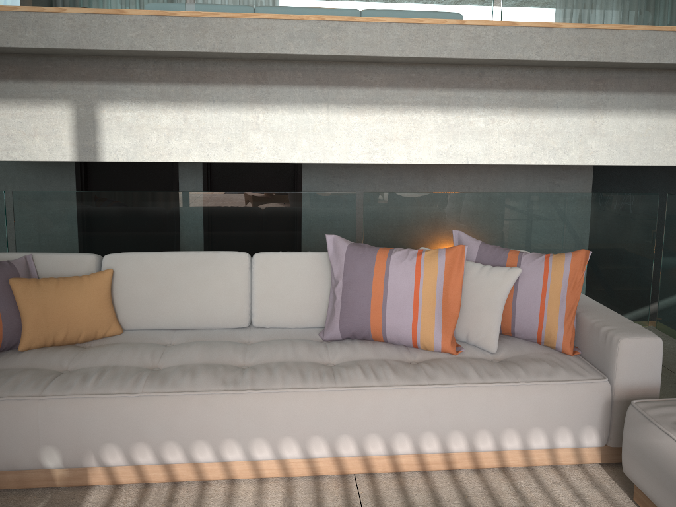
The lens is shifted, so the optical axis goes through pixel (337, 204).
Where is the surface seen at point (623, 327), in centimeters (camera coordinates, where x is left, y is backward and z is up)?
(-121, -248, -52)

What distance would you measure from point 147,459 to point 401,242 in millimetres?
2226

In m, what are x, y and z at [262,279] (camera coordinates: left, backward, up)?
(0.38, -2.95, -0.38)

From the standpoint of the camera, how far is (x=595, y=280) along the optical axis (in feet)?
13.6

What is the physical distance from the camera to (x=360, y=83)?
332 centimetres

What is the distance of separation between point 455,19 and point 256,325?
1.87m

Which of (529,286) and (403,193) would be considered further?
(403,193)

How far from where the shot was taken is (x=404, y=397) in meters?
2.30

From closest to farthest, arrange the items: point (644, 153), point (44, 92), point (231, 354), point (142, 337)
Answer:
point (231, 354), point (142, 337), point (44, 92), point (644, 153)

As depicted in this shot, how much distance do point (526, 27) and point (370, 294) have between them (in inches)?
64.3

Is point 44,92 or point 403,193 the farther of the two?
point 403,193

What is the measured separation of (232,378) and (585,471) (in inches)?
59.5

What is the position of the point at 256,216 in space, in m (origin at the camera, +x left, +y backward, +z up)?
(0.54, -3.87, -0.08)

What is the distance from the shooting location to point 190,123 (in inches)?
128

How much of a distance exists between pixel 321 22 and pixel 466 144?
1115mm

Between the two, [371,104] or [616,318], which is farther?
[371,104]

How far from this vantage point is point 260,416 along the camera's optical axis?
225 centimetres

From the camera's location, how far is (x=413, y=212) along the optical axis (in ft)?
13.0

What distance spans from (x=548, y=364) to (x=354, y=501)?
99cm

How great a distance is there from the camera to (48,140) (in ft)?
10.5

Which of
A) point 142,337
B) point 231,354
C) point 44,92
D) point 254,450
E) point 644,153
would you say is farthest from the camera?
point 644,153

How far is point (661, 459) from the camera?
6.52 feet

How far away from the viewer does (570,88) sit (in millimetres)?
3440
